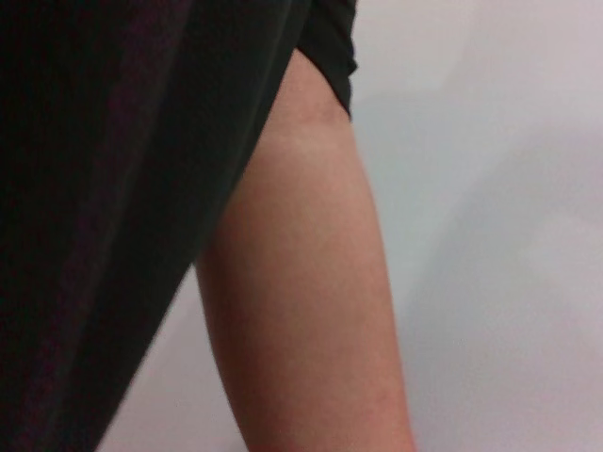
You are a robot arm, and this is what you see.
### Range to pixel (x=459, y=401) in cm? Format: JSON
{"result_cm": 54.1}

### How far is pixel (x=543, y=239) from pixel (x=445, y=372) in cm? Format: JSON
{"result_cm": 15.3}

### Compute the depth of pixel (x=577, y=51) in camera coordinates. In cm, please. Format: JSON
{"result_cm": 51.7}

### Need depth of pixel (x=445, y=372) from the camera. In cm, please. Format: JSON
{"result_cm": 54.7}

